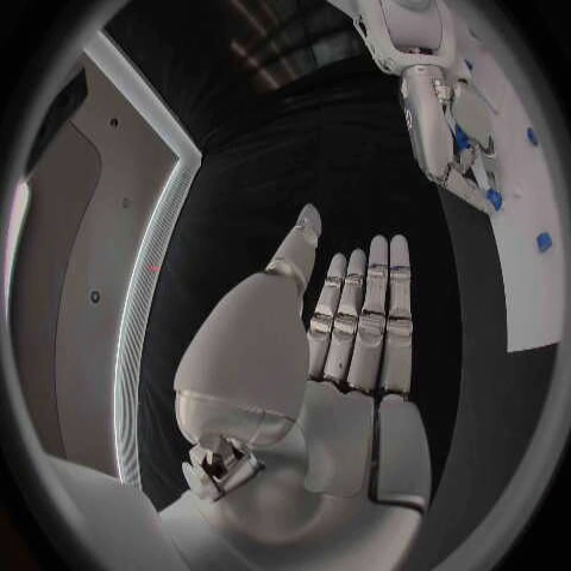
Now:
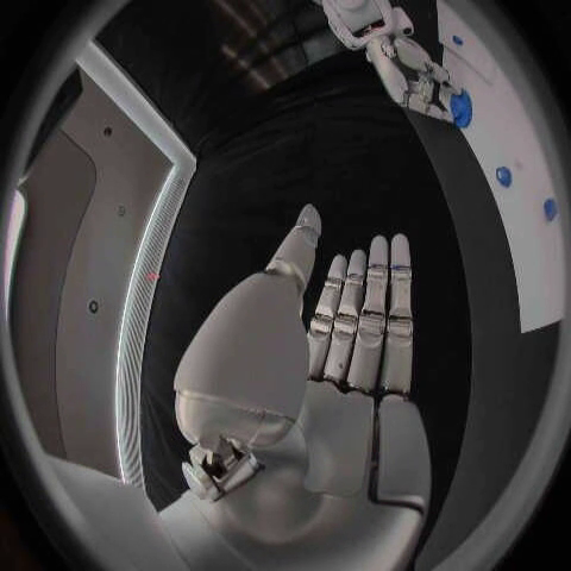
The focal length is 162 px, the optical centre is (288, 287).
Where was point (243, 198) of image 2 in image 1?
[247, 196]
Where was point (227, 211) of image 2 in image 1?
[231, 208]
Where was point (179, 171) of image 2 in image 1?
[183, 166]
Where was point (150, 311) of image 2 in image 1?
[151, 303]
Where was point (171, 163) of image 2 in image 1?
[177, 157]
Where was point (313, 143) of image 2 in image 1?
[318, 146]
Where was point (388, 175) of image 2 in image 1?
[391, 183]
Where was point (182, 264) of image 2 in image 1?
[184, 259]
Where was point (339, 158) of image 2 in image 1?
[344, 163]
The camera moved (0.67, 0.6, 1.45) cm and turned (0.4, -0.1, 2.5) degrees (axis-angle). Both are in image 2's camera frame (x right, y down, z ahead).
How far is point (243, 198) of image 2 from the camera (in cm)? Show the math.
In image 1: (247, 196)
Lens distortion: too large to triangulate
Depth by eye ≈ 93.2 cm
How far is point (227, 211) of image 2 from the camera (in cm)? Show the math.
In image 1: (231, 208)
Lens distortion: too large to triangulate
Depth by eye ≈ 95.8 cm
